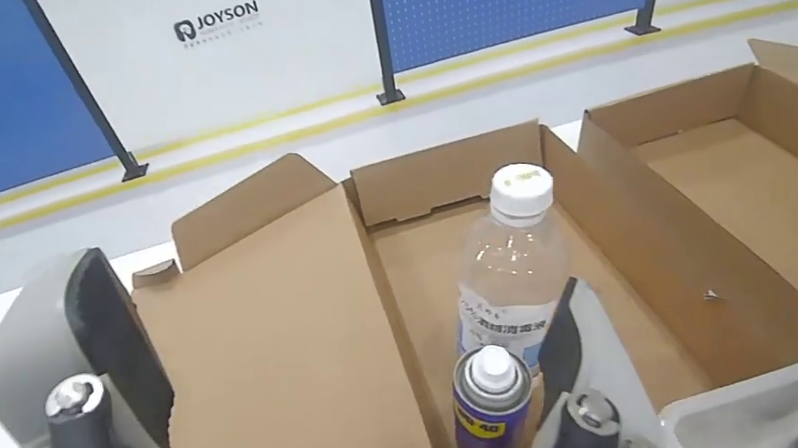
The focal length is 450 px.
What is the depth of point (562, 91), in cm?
205.3
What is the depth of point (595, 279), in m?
0.39
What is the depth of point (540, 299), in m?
0.24
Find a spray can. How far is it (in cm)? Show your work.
Pixel: (491, 379)
Opposite edges: (454, 407), (528, 407)
Size in the image = 528 - 454 = 74 px
True size: about 3.9 cm
Distance from the camera = focal length * true size / size in the image = 450 * 3.9 / 74 = 23.7 cm
